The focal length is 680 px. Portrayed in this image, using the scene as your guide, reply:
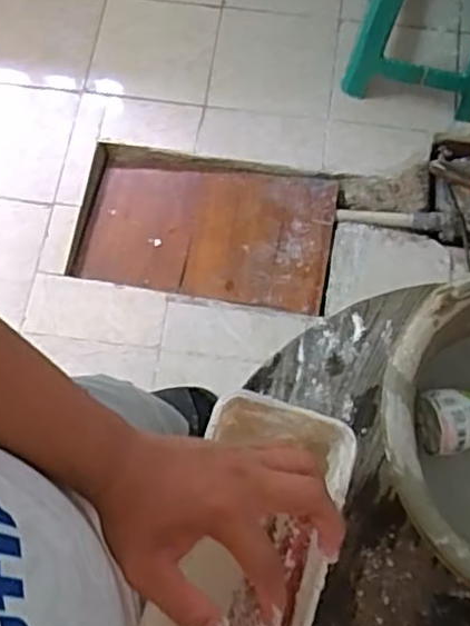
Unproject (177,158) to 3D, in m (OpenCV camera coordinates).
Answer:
(-0.137, -0.369, 1.601)

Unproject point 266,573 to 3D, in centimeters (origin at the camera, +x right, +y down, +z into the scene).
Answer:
(1.9, 15.2, 41.4)

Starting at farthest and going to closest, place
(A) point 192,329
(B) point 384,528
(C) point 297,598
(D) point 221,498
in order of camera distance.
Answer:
1. (A) point 192,329
2. (B) point 384,528
3. (C) point 297,598
4. (D) point 221,498

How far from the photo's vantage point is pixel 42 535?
0.337 m

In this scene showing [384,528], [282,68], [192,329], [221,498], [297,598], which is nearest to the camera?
[221,498]

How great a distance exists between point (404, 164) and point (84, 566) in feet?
4.526

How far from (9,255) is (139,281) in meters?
0.297

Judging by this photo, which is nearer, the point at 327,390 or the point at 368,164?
the point at 327,390

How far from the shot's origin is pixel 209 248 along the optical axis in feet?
5.119

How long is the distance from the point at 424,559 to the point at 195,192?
112.1cm

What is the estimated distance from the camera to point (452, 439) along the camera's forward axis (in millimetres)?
551

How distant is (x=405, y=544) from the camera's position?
2.089ft

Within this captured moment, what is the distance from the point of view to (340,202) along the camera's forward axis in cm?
156.9

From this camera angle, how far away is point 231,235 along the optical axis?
1.558m

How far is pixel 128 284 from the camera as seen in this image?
154.9 cm

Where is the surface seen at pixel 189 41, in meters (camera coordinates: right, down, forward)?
(-0.112, -0.674, 1.642)

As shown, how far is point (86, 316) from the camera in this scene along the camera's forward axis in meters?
1.488

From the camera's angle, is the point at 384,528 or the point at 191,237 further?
the point at 191,237

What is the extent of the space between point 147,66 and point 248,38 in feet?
0.855

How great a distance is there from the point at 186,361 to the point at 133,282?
0.231m

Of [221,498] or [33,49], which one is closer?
[221,498]

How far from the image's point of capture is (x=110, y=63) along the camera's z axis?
64.31 inches

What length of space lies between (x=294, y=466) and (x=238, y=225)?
3.824 ft
